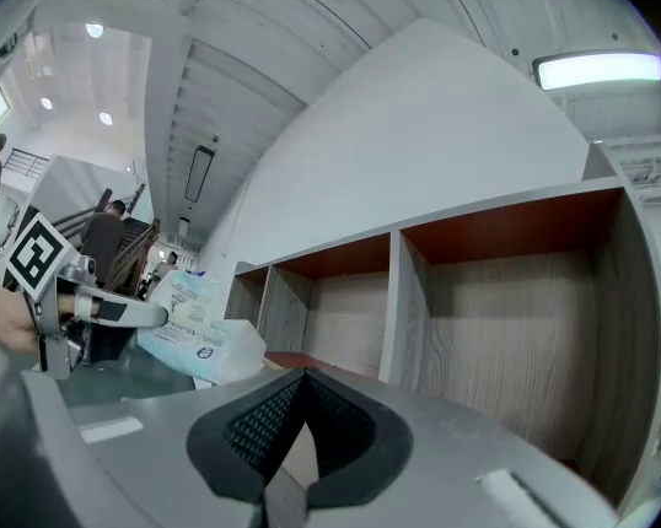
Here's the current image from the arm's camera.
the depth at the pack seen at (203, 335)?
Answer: about 15 cm
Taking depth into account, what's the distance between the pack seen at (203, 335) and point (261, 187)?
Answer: about 144 cm
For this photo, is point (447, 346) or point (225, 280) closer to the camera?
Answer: point (447, 346)
